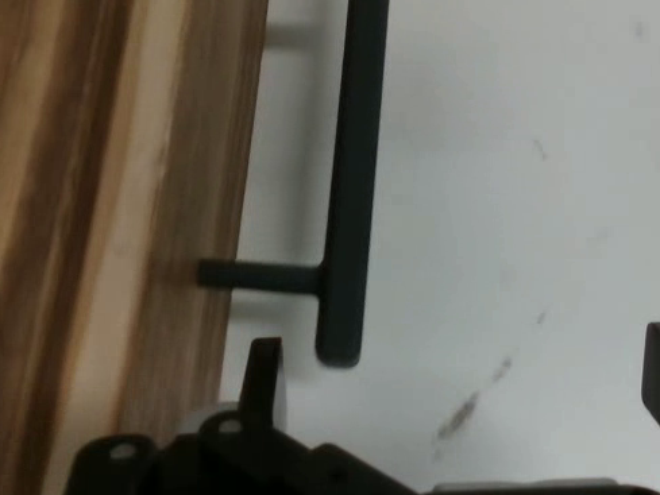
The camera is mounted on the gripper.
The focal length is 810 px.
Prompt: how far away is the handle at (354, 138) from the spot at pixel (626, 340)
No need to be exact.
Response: around 13 cm

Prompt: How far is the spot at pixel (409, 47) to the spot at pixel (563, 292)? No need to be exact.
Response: around 12 cm

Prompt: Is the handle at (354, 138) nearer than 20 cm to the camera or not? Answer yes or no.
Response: no

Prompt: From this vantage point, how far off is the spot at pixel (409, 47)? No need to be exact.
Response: around 35 cm

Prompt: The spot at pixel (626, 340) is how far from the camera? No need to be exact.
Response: around 30 cm

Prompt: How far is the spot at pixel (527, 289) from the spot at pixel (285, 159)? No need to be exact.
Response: around 11 cm

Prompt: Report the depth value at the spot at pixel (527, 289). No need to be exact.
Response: around 31 cm

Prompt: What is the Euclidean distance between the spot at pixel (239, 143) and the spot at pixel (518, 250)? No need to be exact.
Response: around 11 cm

